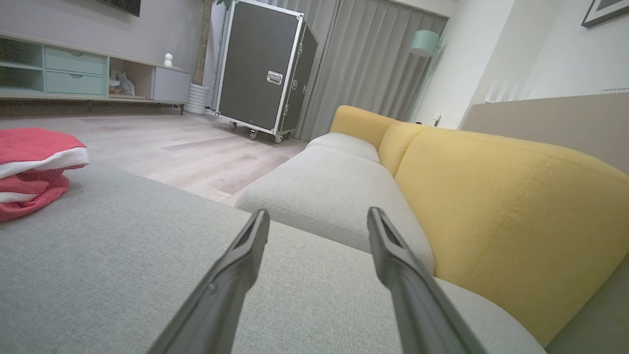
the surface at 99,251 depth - 0.26 meters
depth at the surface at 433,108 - 2.35 meters
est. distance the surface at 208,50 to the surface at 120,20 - 1.17 meters
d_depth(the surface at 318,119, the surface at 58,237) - 3.25 meters
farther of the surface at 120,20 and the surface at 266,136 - the surface at 266,136
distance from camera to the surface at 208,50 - 3.11 meters
